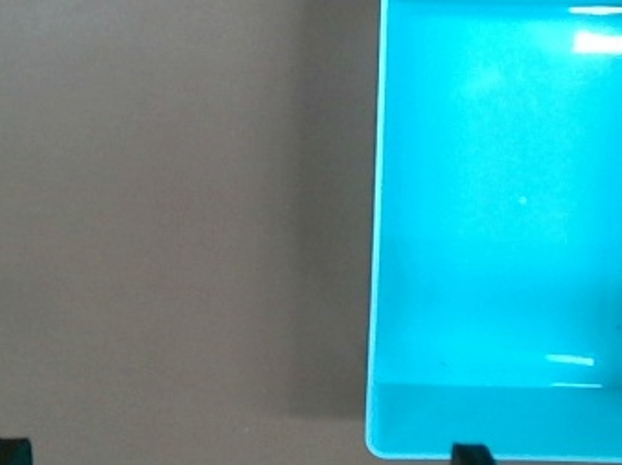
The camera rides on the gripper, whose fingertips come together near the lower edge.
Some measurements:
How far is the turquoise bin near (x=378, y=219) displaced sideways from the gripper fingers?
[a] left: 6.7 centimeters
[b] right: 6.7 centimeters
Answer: b
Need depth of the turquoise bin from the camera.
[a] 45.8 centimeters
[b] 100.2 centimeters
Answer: a
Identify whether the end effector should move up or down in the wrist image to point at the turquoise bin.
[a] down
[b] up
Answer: b
